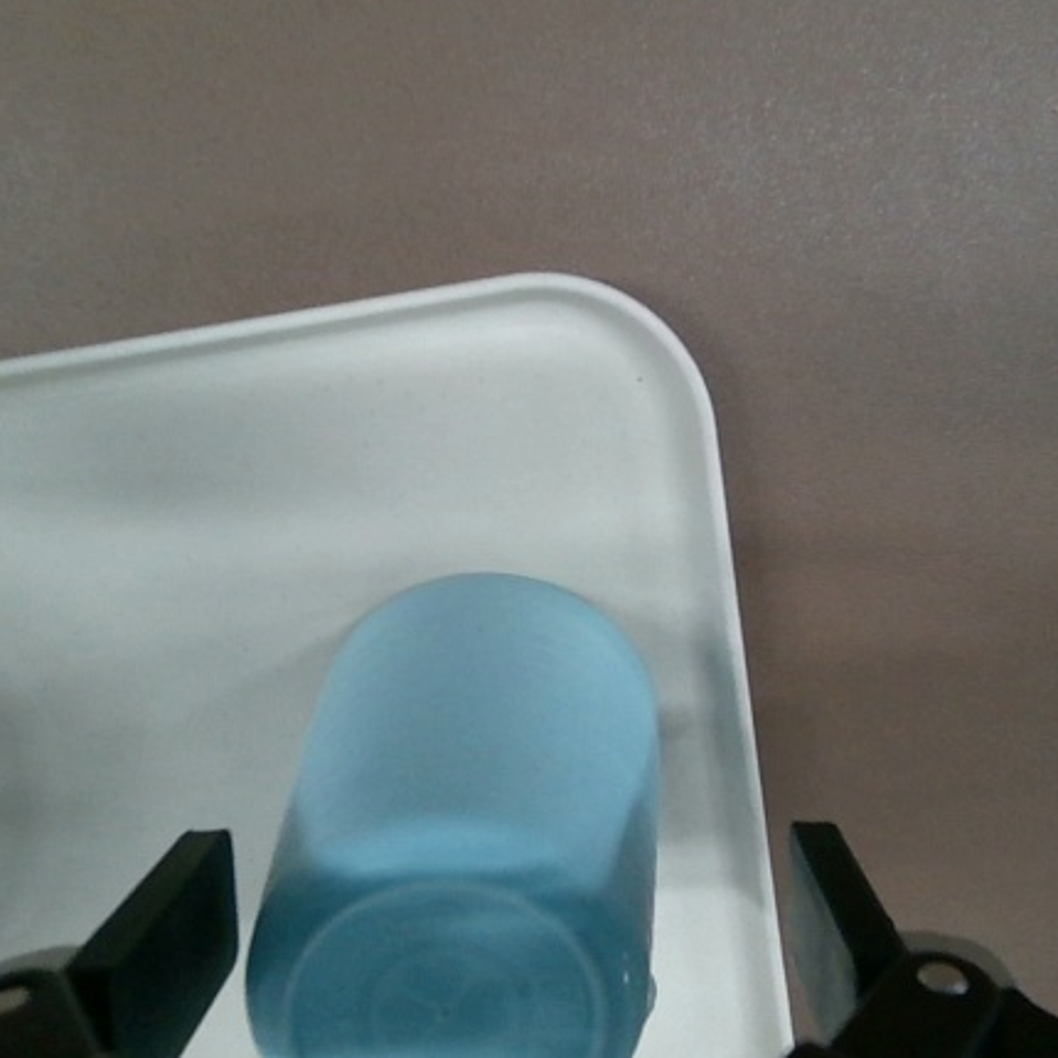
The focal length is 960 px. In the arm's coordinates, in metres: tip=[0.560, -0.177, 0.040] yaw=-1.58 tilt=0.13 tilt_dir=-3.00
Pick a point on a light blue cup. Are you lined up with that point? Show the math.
Light blue cup: pixel (483, 845)
Spot straight below the gripper: (516, 846)
Gap right in the picture ≈ -0.002 m
Gap up in the picture ≈ 0.025 m
Picture right, in the arm's axes = (cos(yaw), sin(yaw)) = (cos(-1.58), sin(-1.58)) = (-0.009, -1.000)
Picture up, in the arm's axes = (-sin(yaw), cos(yaw)) = (1.000, -0.009)
Move = gap right * picture right + gap up * picture up = -0.002 * (-0.009, -1.000) + 0.025 * (1.000, -0.009) = (0.025, 0.002) m
New position = tip + move = (0.560, -0.177) + (0.025, 0.002) = (0.585, -0.175) m
Distance to move = sqrt(0.025^2 + 0.002^2) = 0.025 m
Lined up (within 0.02 m)? 0.025 >= 0.02, so no
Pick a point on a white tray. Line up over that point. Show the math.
White tray: pixel (151, 500)
Spot straight below the gripper: (516, 846)
Gap right in the picture ≈ -0.075 m
Gap up in the picture ≈ 0.053 m
Picture right, in the arm's axes = (cos(yaw), sin(yaw)) = (cos(-1.58), sin(-1.58)) = (-0.009, -1.000)
Picture up, in the arm's axes = (-sin(yaw), cos(yaw)) = (1.000, -0.009)
Move = gap right * picture right + gap up * picture up = -0.075 * (-0.009, -1.000) + 0.053 * (1.000, -0.009) = (0.054, 0.075) m
New position = tip + move = (0.560, -0.177) + (0.054, 0.075) = (0.614, -0.102) m
Distance to move = sqrt(0.054^2 + 0.075^2) = 0.092 m
Already lined up (within 0.02 m)? 0.092 >= 0.02, so no
